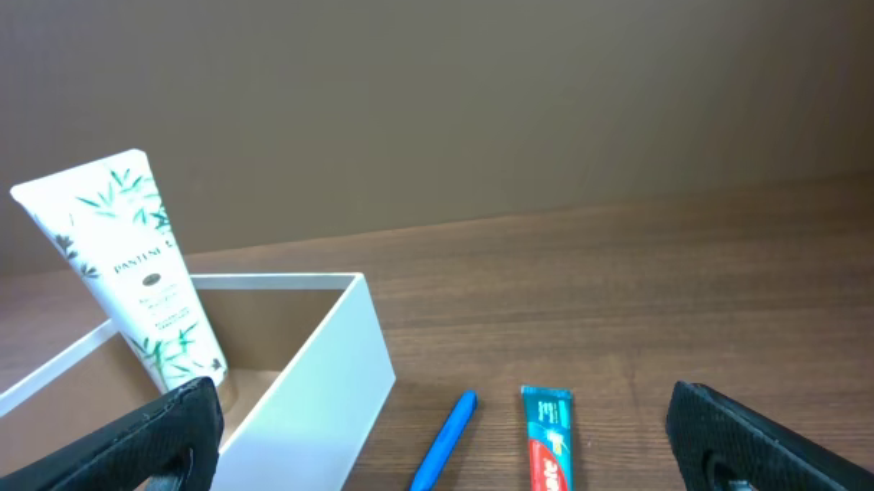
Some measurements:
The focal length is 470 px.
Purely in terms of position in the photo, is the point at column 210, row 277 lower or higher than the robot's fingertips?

The point at column 210, row 277 is higher in the photo.

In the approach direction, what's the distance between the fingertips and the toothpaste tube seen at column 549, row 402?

Roughly 16.9 centimetres ahead of the tips.

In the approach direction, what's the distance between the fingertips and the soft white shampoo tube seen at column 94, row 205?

Roughly 20.2 centimetres ahead of the tips.

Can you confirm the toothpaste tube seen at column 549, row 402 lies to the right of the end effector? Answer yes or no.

yes

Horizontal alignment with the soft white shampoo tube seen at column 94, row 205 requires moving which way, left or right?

Looks like left.

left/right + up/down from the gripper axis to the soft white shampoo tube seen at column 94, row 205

Shift 23.3 centimetres left and 3.7 centimetres down.

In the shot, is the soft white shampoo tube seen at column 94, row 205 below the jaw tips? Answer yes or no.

No.

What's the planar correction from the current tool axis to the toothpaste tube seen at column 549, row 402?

The gripper should go 6.2 centimetres right and 16.7 centimetres down.

